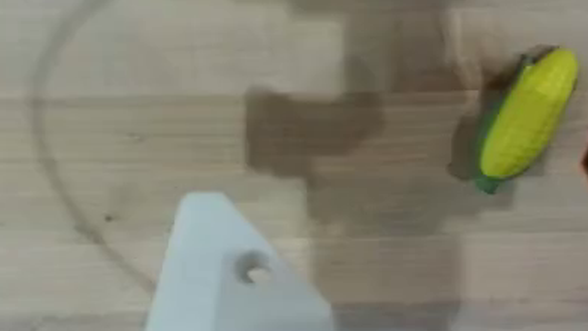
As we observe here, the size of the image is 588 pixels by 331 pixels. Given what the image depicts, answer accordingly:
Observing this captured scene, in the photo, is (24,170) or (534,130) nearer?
(534,130)

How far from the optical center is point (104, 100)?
1.098ft

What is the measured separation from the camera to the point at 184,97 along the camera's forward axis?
33.3 cm

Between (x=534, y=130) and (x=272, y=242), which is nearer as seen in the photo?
(x=534, y=130)

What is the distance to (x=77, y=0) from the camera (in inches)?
13.00

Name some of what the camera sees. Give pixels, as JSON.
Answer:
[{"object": "holder", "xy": [226, 310]}]

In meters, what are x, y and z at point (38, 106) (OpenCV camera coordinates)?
(-0.153, -0.036, 0.337)

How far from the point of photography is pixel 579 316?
34.2 centimetres

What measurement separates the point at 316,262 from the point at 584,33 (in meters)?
0.217

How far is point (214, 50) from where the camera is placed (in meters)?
0.331

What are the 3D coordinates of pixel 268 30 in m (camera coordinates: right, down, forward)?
(-0.015, -0.081, 0.329)

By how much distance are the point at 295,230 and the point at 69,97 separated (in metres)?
0.158

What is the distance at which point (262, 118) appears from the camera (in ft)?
1.096

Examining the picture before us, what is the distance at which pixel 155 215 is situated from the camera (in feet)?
1.117

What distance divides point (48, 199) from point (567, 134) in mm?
320

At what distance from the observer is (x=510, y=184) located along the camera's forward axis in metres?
0.334

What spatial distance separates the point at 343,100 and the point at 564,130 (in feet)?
0.455
